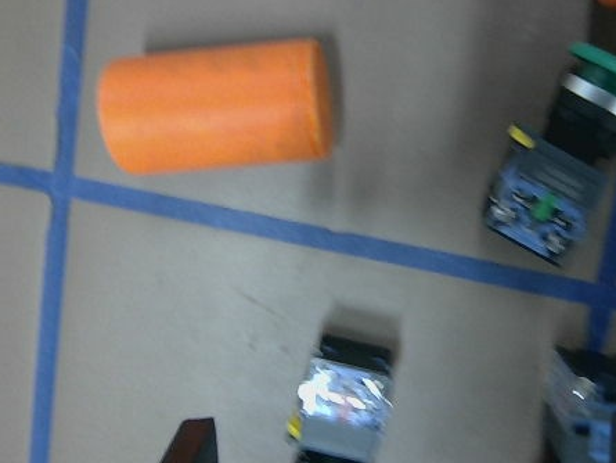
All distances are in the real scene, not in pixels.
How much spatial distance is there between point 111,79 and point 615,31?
19.0cm

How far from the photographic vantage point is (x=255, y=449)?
28.7 cm

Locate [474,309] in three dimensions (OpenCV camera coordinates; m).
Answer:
(0.067, 0.032, 0.256)

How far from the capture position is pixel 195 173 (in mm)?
269

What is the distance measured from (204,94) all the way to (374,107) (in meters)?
0.065

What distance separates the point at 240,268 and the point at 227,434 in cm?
7.5

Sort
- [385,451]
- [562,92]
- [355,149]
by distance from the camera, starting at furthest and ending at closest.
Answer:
[385,451], [355,149], [562,92]

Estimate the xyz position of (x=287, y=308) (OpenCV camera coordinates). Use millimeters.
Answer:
(-9, 32, 272)

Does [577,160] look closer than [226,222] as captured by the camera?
Yes

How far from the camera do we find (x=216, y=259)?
274 mm

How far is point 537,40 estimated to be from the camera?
0.767 ft

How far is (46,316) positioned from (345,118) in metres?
0.158

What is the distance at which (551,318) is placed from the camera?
25.2cm

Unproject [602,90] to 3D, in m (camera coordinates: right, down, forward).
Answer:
(0.104, -0.050, 0.217)

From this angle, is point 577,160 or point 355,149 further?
point 355,149

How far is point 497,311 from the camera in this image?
25.5cm

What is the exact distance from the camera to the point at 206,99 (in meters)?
0.237

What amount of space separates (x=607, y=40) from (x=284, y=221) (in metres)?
0.143

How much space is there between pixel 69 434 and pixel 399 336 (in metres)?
0.156

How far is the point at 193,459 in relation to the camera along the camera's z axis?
0.432 ft

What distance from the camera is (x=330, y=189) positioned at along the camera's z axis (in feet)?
0.842

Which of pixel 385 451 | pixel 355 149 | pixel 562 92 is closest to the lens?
pixel 562 92

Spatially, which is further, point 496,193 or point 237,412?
point 237,412
